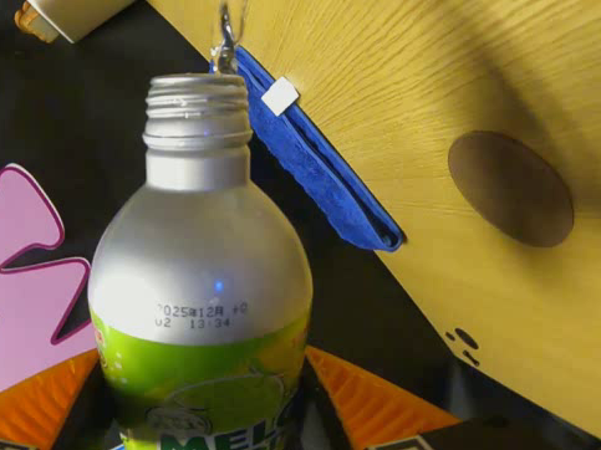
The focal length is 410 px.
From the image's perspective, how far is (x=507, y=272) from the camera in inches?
12.79

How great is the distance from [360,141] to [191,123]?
0.299m

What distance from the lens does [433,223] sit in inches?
15.08

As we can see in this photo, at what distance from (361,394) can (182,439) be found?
55mm

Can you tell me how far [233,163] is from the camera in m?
0.097

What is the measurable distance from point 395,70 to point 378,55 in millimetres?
15

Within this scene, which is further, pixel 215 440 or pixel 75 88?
pixel 75 88

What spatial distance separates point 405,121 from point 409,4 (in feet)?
0.392

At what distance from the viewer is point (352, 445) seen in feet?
0.284

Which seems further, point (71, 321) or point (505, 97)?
point (71, 321)

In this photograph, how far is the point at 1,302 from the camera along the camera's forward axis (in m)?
0.453

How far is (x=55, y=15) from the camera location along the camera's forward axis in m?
0.405

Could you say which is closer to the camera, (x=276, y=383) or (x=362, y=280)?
(x=276, y=383)

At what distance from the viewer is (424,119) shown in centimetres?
26.3

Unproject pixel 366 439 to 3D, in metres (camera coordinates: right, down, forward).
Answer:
(0.021, 0.062, 0.089)

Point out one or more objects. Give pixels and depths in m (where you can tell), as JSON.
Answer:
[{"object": "water bottle", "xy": [200, 307]}, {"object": "folded blue cloth", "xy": [321, 162]}, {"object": "round brown coaster", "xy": [512, 189], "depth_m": 0.241}]

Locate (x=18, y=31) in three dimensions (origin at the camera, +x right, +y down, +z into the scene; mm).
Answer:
(-449, -359, 456)

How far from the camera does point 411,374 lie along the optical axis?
0.633 meters
